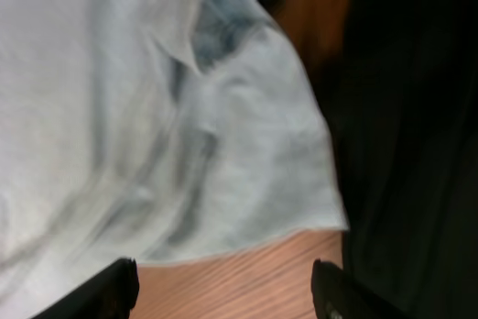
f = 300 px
The lateral move that lines the hand up with the black garment at (419, 104) is 0.09m to the right.
The axial distance from the jaws to the black garment at (419, 104) is 0.07m.
